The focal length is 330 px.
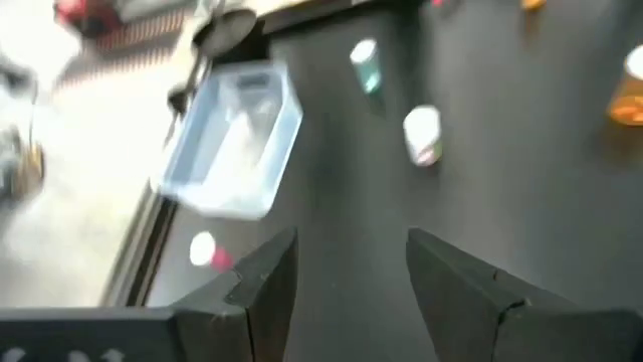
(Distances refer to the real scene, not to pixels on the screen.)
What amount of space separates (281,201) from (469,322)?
1.182 ft

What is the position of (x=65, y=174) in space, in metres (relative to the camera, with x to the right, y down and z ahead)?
(-1.781, -0.065, 2.216)

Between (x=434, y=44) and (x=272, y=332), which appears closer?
(x=272, y=332)

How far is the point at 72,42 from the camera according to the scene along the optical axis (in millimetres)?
3326

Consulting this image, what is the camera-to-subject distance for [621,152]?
0.310m

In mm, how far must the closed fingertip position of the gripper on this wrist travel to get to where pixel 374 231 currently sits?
253

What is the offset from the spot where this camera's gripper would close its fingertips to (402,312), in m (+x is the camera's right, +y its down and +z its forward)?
(0.063, 0.102, 0.195)

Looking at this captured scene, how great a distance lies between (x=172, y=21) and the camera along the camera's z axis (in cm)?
286.9

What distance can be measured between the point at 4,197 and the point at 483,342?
10.523ft

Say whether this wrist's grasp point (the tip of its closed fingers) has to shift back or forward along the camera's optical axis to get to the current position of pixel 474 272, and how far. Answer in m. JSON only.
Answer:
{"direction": "back", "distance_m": 0.037}

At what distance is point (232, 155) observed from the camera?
0.499 m

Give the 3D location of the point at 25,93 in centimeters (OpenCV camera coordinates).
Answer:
(-291.7, -88.6, 314.3)

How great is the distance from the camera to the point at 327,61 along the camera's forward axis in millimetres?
534

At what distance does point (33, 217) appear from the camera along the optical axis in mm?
2084

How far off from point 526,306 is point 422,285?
0.036 meters

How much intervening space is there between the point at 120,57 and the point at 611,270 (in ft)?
11.486

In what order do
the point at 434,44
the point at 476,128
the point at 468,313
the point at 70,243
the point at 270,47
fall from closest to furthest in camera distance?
1. the point at 468,313
2. the point at 476,128
3. the point at 434,44
4. the point at 270,47
5. the point at 70,243

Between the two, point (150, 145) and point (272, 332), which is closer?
point (272, 332)

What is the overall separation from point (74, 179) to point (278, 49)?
2.220m

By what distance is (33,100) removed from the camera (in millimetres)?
3007

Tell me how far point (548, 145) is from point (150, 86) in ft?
8.807

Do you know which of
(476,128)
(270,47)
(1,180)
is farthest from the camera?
(1,180)

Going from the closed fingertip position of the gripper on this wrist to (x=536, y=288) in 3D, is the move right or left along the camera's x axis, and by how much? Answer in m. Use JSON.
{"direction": "right", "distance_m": 0.033}

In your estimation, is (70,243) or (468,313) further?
(70,243)

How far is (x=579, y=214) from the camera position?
295 mm

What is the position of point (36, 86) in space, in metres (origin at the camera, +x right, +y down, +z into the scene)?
(-2.805, -0.944, 3.136)

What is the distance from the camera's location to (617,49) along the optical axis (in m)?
0.366
